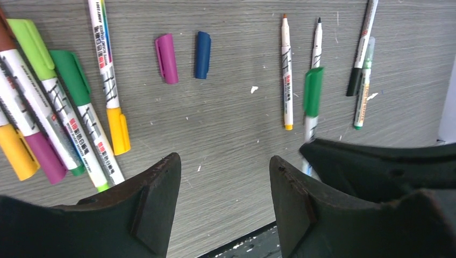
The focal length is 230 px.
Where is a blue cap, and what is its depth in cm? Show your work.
Pixel: (203, 40)
Opposite edges: (201, 78), (204, 32)
Apparent span = √((204 − 201)² + (78 − 32)²) = 46 px
True span ≈ 4.1 cm
Depth = focal length × true span ÷ apparent span = 230 × 4.1 ÷ 46 = 20.5 cm
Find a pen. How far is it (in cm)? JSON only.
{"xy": [116, 117], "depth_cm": 19.0}
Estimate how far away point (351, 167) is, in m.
0.176
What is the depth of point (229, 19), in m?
0.226
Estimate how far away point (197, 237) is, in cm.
27.1
